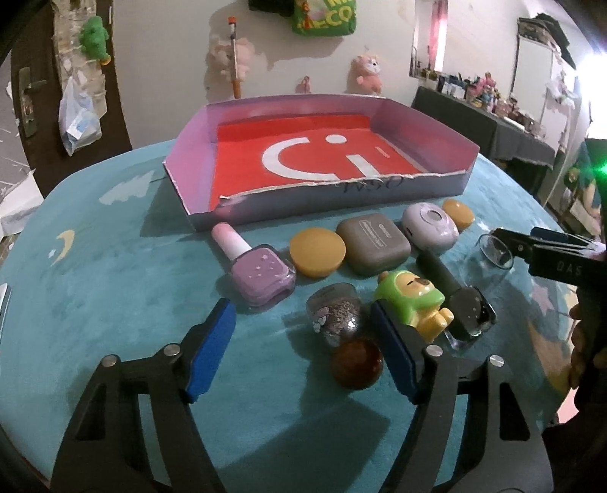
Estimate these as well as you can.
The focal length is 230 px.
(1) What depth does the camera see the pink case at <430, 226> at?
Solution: 6 inches
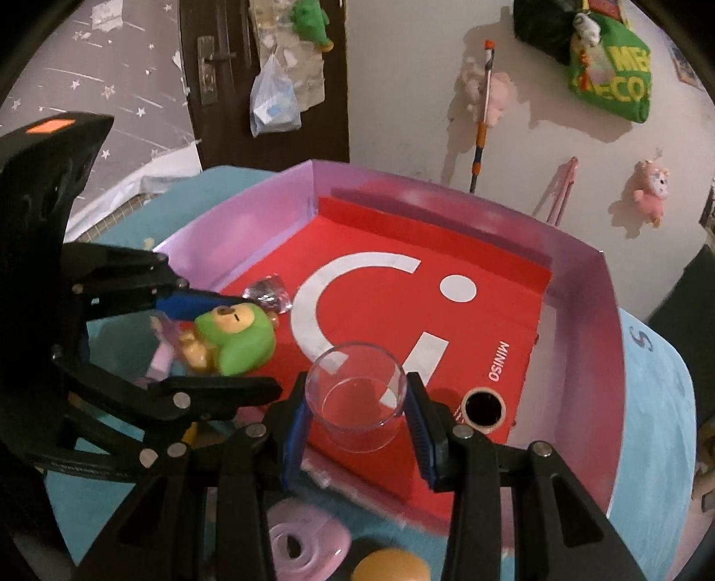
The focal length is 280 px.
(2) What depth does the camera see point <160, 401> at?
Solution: 3 inches
